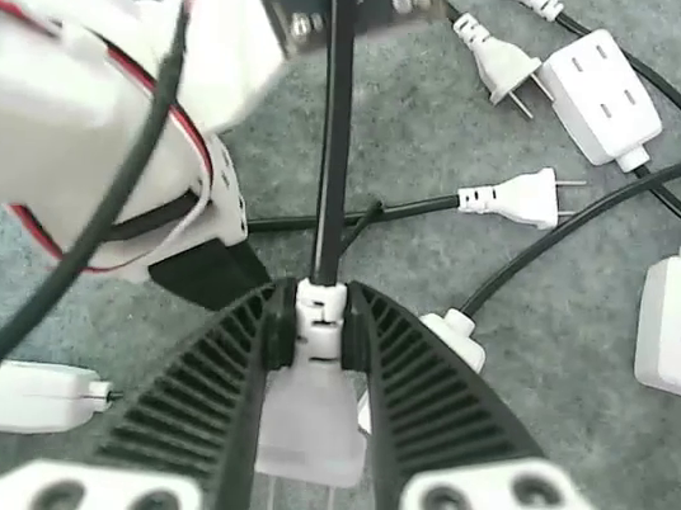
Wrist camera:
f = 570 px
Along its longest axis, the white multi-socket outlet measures 2 inches.
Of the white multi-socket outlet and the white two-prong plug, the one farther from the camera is the white multi-socket outlet.
